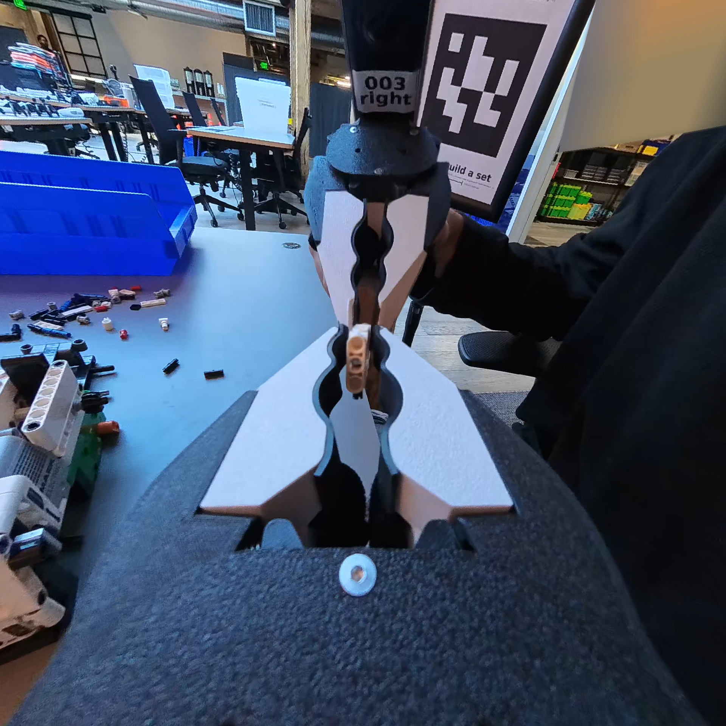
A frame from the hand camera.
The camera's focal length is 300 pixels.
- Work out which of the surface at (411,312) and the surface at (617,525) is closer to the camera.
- the surface at (617,525)
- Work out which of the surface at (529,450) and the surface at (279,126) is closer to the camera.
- the surface at (529,450)
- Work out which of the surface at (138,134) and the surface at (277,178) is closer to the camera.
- the surface at (277,178)
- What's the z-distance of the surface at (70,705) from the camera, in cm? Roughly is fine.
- 4 cm
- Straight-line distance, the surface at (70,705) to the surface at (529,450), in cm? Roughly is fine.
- 9 cm
